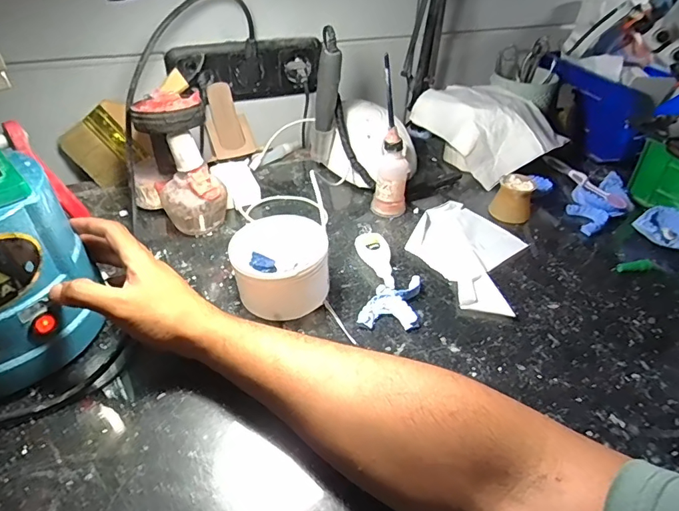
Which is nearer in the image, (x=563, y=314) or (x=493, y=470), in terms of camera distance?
(x=493, y=470)

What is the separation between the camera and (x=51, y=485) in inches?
12.61

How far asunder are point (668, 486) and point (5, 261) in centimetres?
43.2

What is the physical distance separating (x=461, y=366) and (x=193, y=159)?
350 mm

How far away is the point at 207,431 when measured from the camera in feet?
1.174

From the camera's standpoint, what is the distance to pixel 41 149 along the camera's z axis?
24.62 inches

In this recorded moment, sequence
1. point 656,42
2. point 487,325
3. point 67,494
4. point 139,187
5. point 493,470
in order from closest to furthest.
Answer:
point 493,470, point 67,494, point 487,325, point 139,187, point 656,42

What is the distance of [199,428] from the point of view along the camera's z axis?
35.9 centimetres

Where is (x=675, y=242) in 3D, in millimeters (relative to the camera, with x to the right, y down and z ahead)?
(387, -15, 535)

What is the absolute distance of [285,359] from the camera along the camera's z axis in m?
0.339

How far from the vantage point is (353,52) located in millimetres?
702

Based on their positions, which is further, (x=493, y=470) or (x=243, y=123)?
(x=243, y=123)

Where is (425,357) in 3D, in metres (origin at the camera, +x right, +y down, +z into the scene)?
(0.078, 0.092, 0.420)

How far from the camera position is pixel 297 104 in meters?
0.702

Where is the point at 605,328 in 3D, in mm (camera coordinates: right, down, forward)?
(259, 71, 454)

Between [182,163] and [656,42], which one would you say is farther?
[656,42]

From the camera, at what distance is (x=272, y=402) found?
34.0 cm

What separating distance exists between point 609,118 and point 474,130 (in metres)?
0.221

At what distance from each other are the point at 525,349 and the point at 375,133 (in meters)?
0.335

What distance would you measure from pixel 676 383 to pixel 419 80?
50.7 centimetres

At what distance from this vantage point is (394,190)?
22.46 inches

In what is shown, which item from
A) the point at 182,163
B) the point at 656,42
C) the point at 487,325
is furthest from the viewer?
the point at 656,42

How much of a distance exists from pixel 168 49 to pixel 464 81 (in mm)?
483
